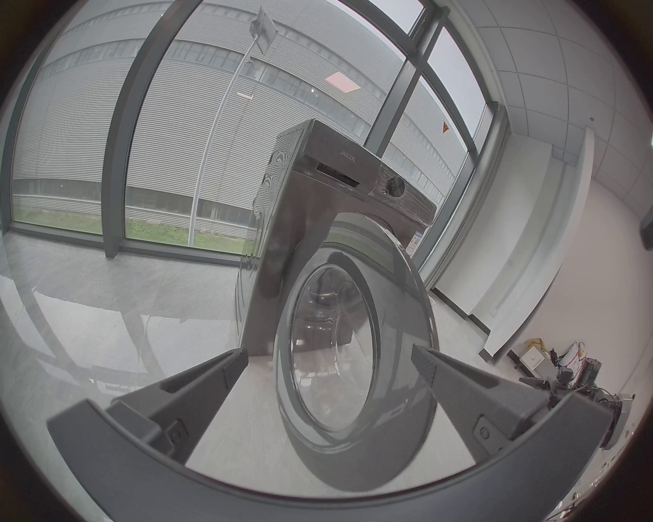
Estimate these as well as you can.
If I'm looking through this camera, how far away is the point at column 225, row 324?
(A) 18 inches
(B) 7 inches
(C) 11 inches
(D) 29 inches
(D) 29 inches
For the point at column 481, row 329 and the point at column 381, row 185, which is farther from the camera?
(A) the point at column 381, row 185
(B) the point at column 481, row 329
(B) the point at column 481, row 329
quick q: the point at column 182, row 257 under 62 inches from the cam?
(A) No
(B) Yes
(B) Yes
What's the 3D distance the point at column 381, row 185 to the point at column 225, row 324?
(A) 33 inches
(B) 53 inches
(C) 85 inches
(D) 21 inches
(A) 33 inches
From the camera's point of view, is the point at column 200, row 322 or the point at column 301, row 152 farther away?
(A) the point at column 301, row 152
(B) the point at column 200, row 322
(B) the point at column 200, row 322
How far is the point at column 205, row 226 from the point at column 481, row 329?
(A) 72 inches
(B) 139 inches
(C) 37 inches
(B) 139 inches
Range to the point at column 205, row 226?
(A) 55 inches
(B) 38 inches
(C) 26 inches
(B) 38 inches
